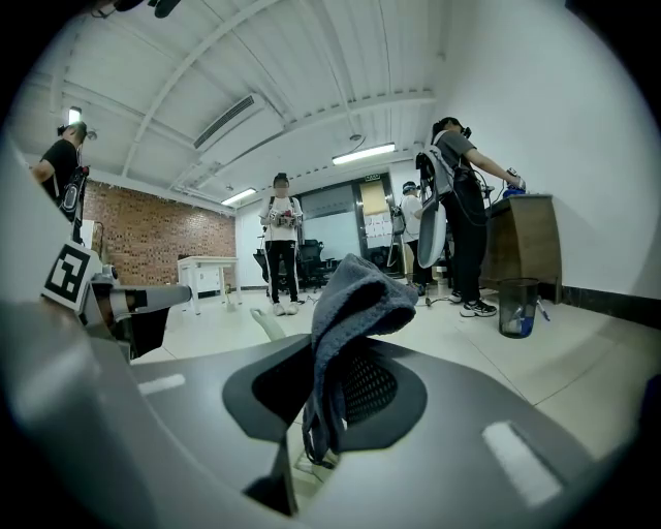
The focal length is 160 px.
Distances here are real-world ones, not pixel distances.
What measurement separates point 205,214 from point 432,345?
540.5 cm

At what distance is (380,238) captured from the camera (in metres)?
3.51

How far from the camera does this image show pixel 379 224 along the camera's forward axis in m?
3.52

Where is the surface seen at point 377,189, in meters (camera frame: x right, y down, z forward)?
(1.133, -1.713, 3.539)

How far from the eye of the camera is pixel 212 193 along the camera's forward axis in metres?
3.64

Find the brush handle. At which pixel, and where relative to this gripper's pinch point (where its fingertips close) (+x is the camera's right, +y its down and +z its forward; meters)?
(268, 322), offset (-0.087, 0.041, 0.108)

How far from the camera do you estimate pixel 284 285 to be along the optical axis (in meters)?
3.49

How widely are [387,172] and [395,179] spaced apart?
42.7 cm

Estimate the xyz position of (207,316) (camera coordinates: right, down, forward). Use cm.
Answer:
(-150.0, 69.1, 153.4)

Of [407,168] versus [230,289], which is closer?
[407,168]

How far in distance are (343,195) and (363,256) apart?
165.3 cm

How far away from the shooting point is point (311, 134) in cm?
245.6

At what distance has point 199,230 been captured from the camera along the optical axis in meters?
3.50

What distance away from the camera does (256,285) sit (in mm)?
4320

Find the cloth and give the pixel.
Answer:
[355, 293]

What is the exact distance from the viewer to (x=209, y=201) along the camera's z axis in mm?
3709

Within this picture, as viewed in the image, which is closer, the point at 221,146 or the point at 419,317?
the point at 419,317

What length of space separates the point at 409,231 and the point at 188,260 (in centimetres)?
290.4

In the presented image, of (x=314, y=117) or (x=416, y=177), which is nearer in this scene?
(x=314, y=117)
